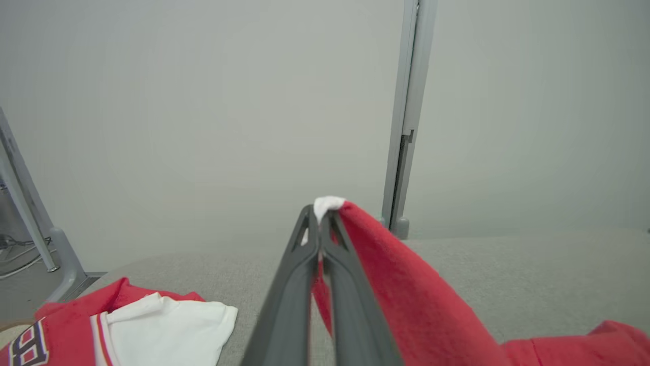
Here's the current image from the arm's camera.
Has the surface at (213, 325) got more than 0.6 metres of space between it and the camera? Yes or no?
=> No
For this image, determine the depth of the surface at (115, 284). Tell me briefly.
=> It's about 0.299 metres away.
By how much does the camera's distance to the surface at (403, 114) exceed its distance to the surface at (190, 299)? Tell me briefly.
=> About 0.353 metres further away.
